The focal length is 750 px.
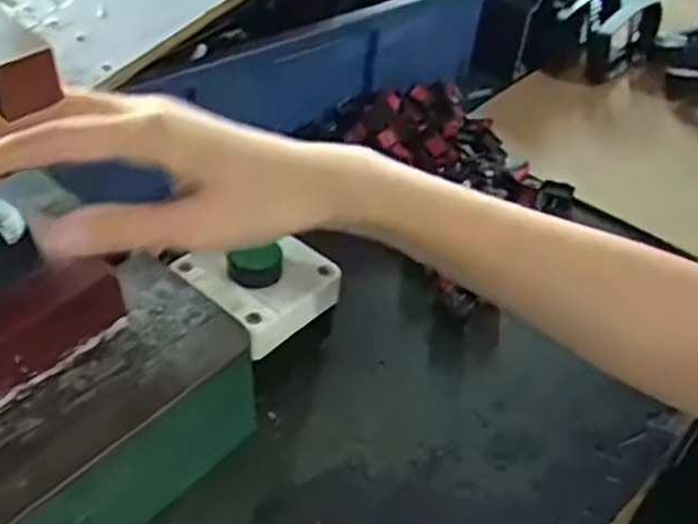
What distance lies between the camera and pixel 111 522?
1.040ft

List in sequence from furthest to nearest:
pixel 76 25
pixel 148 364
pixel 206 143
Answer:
1. pixel 76 25
2. pixel 148 364
3. pixel 206 143

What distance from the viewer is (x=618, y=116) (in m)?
0.617

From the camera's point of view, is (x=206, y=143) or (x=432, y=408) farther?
(x=432, y=408)

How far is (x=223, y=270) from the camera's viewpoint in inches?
15.12

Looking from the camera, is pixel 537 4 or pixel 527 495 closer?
pixel 527 495

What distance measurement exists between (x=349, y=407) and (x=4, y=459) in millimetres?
168

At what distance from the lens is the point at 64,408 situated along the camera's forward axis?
312 mm

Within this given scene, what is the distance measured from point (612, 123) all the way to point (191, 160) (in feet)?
1.421

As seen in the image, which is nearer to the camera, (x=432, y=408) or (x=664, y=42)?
(x=432, y=408)

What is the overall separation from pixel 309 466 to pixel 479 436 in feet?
0.296

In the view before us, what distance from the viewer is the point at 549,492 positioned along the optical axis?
0.364 m

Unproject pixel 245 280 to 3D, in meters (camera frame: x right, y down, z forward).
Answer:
(-0.052, 0.009, 0.381)

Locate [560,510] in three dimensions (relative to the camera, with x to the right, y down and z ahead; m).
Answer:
(0.100, 0.118, 0.358)

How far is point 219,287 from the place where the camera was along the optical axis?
0.380 m

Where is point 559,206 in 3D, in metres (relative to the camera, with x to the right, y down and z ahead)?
(0.145, -0.038, 0.518)

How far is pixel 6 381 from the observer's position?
301 mm

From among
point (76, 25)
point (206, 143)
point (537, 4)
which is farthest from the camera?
point (537, 4)

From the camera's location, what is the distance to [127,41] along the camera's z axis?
379 millimetres

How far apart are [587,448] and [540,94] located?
0.931ft

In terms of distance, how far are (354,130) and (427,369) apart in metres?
0.188

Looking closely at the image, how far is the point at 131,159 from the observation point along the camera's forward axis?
295mm

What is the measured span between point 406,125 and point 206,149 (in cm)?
26.7
